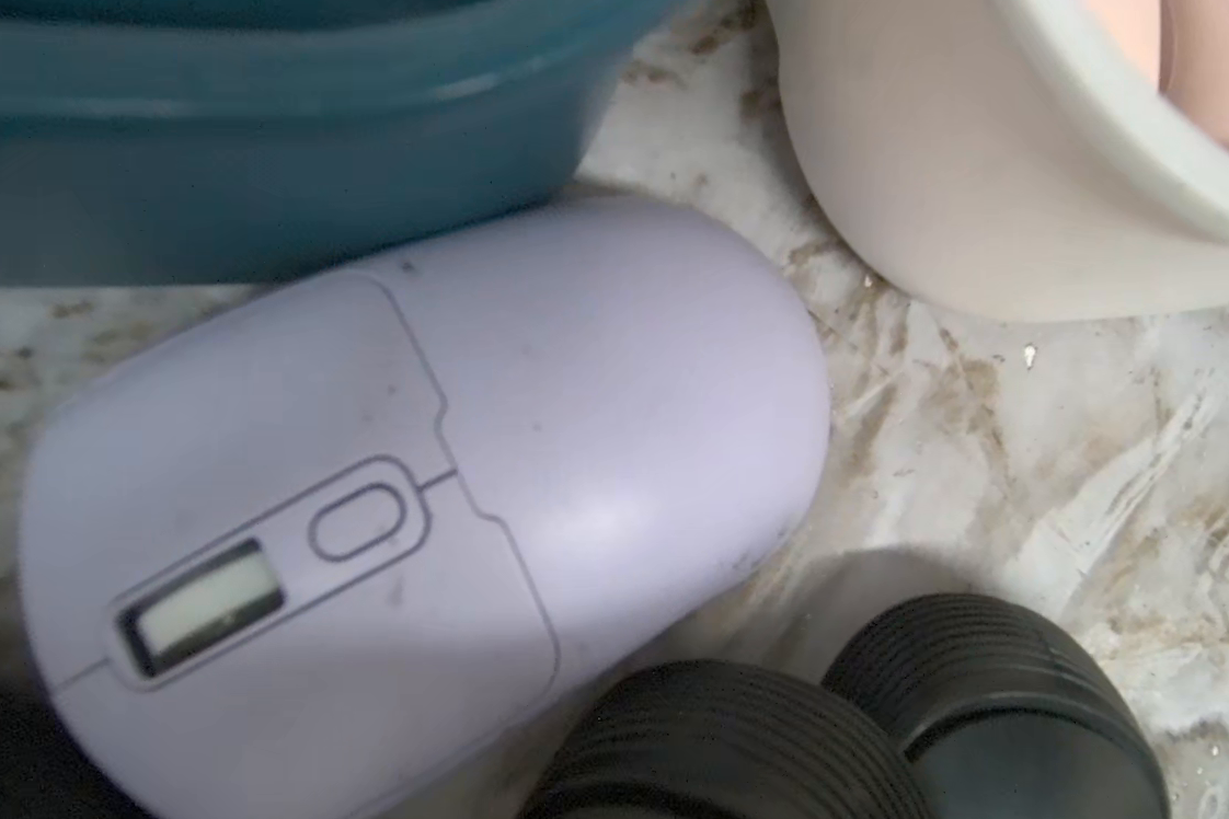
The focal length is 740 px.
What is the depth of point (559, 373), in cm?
8.3
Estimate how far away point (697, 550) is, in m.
0.095
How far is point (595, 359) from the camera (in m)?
0.085
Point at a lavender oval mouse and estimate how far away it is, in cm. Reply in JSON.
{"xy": [370, 514], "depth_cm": 7.6}
